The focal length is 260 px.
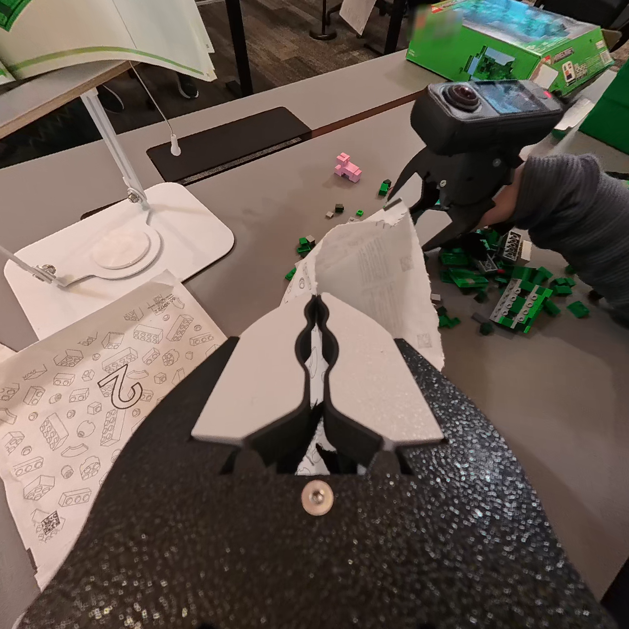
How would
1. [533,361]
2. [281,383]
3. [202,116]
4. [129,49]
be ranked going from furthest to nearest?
1. [202,116]
2. [533,361]
3. [129,49]
4. [281,383]

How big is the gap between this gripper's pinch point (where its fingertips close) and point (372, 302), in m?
0.035

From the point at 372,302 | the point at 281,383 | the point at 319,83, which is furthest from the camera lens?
the point at 319,83

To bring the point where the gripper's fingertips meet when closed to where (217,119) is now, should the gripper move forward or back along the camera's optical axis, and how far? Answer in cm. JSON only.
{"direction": "forward", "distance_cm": 31.7}

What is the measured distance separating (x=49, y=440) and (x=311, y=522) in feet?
0.964

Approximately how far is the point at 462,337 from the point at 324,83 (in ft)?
1.862

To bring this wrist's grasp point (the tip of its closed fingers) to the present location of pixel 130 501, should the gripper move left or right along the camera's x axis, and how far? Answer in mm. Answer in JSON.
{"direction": "left", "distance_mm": 37}

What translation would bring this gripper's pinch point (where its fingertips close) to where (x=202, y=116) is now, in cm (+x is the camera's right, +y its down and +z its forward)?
(-19.7, -34.0, 32.0)

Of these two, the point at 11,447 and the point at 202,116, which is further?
the point at 202,116

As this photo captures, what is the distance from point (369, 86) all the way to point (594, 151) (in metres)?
0.413

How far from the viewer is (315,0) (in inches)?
109.89

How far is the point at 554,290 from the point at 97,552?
41.6 centimetres

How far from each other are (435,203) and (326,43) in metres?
3.025

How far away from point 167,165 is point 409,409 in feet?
1.581

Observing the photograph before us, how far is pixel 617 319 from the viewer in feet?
0.972

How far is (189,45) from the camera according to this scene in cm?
23.3

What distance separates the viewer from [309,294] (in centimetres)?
12.3

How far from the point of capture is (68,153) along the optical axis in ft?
1.332

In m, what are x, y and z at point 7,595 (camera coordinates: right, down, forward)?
(-0.212, 0.194, 0.182)

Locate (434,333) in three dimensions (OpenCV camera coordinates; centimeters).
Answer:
(6.9, 1.1, 15.1)

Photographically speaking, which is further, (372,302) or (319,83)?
(319,83)

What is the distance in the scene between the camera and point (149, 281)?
0.897ft

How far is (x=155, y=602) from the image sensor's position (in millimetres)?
38

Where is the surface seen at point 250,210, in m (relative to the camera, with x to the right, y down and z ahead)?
(-0.088, -0.143, 0.362)

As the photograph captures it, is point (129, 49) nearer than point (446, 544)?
No

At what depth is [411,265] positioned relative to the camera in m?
0.151

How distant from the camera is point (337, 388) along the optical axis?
77 mm
